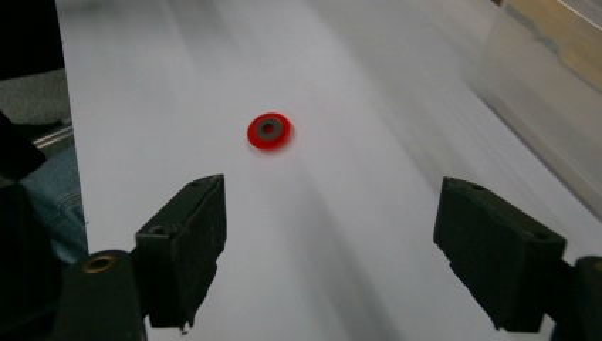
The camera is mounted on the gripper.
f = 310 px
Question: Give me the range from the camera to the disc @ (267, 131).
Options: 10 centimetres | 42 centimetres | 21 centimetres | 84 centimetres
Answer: 21 centimetres

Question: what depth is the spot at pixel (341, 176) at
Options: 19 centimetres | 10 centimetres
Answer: 19 centimetres

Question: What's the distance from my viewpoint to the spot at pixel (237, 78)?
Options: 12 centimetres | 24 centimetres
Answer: 24 centimetres

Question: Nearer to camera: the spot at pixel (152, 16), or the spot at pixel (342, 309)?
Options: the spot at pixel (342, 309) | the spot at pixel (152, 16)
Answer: the spot at pixel (342, 309)

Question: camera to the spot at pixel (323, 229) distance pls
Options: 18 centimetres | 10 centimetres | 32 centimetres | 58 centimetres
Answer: 18 centimetres

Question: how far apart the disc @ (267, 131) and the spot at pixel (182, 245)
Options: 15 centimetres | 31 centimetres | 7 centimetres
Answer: 15 centimetres

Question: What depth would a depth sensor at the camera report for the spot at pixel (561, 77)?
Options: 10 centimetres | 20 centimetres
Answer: 20 centimetres

